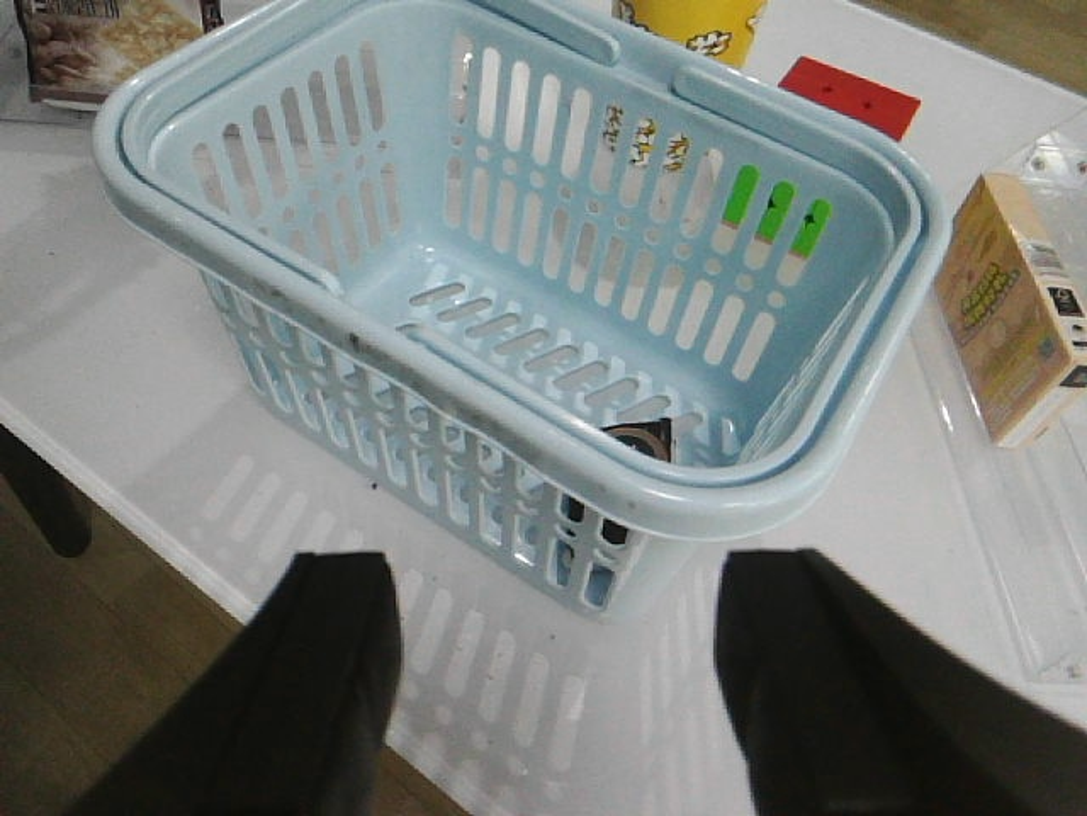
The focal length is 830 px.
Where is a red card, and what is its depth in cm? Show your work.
Location: (850, 94)
Edges: (794, 66), (911, 121)
Size in the image = sqrt((911 - 794)**2 + (121 - 66)**2) = 129 px
True size ~ 8.5 cm
Depth = focal length * true size / size in the image = 830 * 8.5 / 129 = 54.7 cm
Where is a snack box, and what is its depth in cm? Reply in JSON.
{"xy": [1011, 306], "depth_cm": 49.2}
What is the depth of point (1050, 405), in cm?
46.9
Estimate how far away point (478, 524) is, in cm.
40.1
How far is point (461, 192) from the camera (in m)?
0.514
